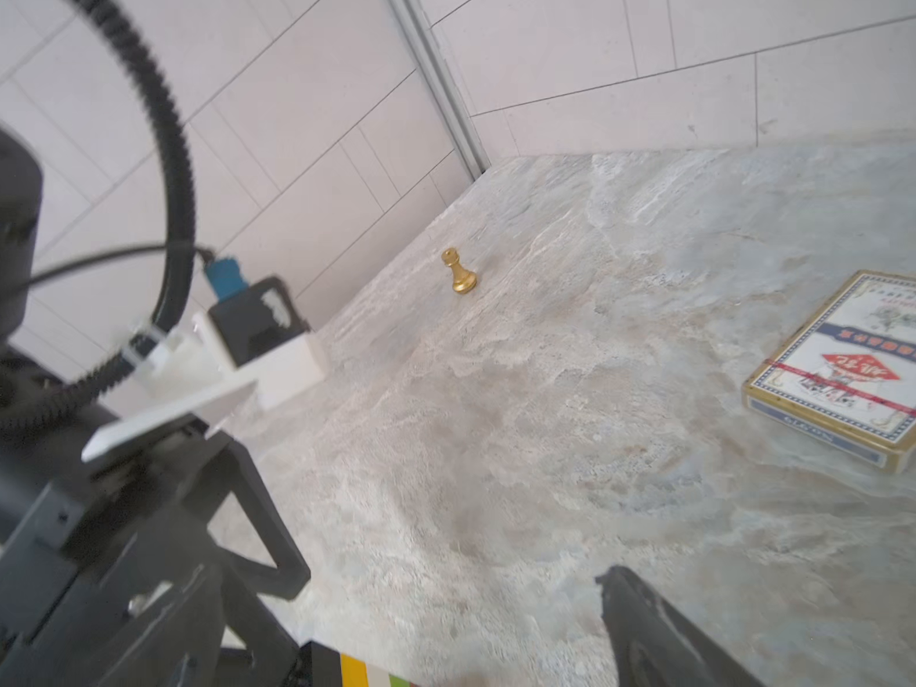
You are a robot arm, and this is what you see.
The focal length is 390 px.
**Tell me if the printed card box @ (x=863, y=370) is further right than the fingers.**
yes

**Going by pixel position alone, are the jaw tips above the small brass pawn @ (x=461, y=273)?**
No.

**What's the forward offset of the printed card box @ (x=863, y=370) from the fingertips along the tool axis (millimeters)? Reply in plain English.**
Projected onto the approach axis, the distance from the fingertips to the printed card box @ (x=863, y=370) comes to 100 mm.

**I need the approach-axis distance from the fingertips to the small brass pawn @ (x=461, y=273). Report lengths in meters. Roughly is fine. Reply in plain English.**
The axial distance from the jaws to the small brass pawn @ (x=461, y=273) is 0.38 m.

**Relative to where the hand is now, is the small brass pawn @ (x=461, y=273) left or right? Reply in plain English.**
The small brass pawn @ (x=461, y=273) lies to the gripper's right.

